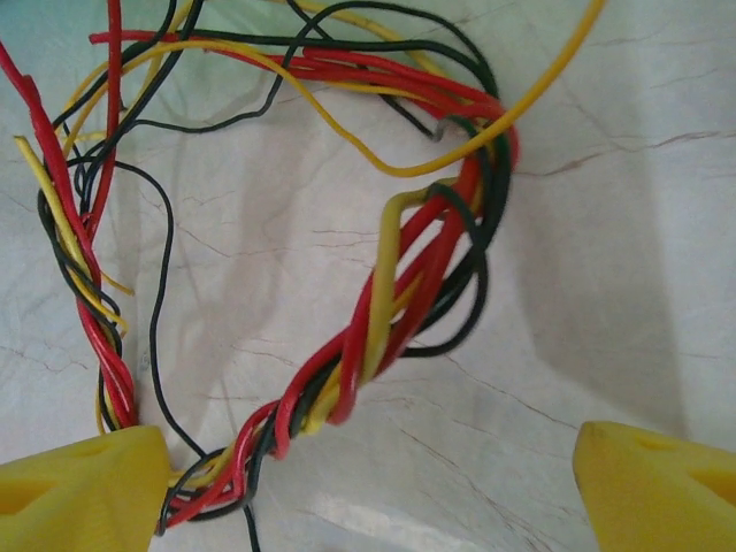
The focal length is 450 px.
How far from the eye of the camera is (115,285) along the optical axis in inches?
7.26

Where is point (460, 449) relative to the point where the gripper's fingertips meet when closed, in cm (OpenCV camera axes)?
(2.3, 0.8, 2.2)

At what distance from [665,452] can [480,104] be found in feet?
0.271

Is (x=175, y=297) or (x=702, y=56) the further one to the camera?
(x=175, y=297)

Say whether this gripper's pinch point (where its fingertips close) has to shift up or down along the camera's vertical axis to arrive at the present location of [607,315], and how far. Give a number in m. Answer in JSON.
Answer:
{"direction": "up", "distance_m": 0.026}

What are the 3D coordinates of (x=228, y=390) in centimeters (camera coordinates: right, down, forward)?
(-4.5, 3.8, 15.2)

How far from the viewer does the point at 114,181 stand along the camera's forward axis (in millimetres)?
196

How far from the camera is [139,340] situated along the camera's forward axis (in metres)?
0.176

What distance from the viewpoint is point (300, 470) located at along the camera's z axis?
13.5cm

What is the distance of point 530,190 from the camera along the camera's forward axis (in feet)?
0.373

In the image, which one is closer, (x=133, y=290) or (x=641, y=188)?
(x=641, y=188)

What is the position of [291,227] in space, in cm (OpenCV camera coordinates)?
(-2.3, -1.6, 14.8)

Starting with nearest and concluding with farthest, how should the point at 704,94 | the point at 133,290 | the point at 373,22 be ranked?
the point at 704,94
the point at 373,22
the point at 133,290

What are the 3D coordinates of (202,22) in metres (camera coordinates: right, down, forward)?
(-0.064, -0.103, 0.180)

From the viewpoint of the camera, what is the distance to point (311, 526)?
0.131 meters

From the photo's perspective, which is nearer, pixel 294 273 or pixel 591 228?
pixel 591 228

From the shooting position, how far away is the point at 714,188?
9.6 centimetres

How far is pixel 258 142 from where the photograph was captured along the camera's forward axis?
6.25 inches

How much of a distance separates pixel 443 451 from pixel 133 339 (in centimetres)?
12.8

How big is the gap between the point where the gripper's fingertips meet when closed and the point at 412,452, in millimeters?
32

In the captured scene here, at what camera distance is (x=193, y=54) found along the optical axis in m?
0.181

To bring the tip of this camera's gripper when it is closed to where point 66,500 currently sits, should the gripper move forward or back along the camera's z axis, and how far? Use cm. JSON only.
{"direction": "back", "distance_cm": 2.9}

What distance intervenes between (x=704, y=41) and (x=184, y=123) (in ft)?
0.548

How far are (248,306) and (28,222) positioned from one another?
0.507ft

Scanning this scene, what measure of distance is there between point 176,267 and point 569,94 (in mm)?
142

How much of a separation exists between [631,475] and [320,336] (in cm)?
8.7

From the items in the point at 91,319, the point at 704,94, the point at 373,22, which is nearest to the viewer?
the point at 704,94
